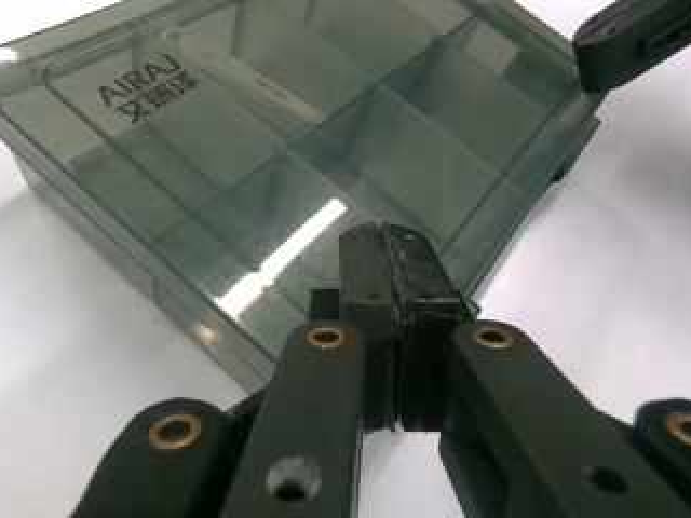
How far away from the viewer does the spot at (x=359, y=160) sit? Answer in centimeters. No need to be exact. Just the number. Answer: 19
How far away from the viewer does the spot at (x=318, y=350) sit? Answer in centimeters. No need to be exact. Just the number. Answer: 7
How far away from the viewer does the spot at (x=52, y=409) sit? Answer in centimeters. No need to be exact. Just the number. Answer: 12
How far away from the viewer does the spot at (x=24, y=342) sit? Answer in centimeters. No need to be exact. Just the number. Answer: 13
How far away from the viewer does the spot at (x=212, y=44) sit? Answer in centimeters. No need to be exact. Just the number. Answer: 16
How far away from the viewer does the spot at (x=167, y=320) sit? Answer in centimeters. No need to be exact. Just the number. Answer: 14
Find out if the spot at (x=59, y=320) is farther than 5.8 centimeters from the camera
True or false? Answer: True.
